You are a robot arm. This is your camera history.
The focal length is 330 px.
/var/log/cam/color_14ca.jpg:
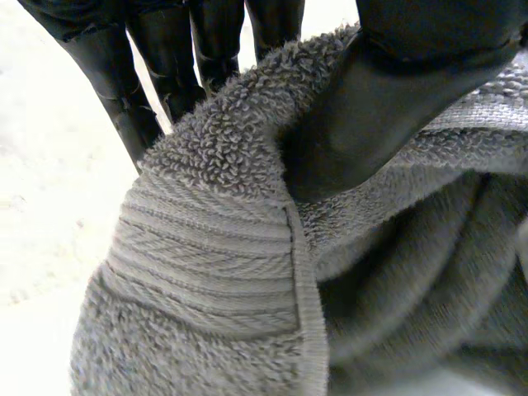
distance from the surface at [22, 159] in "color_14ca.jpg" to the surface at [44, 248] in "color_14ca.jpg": 153mm
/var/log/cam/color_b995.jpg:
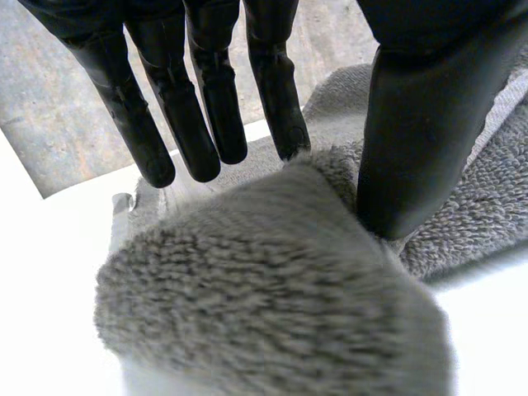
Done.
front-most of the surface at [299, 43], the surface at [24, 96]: the surface at [24, 96]
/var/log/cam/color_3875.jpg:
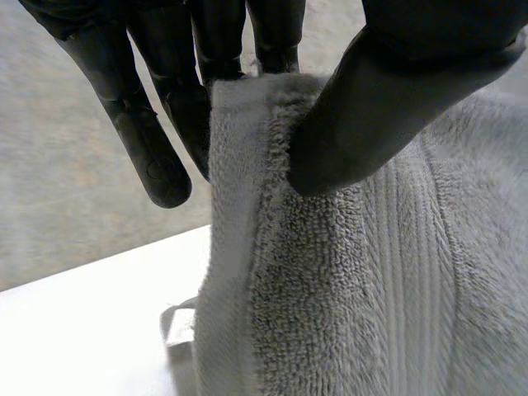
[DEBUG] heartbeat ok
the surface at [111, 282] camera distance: 490mm
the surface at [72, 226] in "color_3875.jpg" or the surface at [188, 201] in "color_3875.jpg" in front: the surface at [72, 226] in "color_3875.jpg"
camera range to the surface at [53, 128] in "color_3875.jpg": 516mm
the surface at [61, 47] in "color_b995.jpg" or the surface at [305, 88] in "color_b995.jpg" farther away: the surface at [305, 88] in "color_b995.jpg"
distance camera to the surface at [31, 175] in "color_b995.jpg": 573mm
